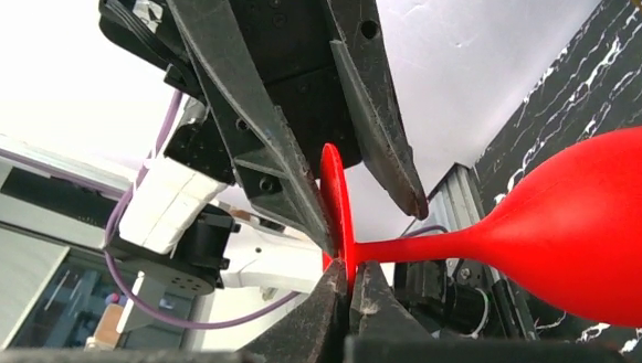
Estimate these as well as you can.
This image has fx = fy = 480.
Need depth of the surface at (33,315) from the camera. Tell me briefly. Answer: 109.7 in from the camera.
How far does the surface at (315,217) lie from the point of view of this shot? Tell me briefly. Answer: 6.6 in from the camera.
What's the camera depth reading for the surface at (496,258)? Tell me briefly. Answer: 6.5 in, roughly.
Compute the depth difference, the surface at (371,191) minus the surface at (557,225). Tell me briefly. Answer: 27.9 in behind.
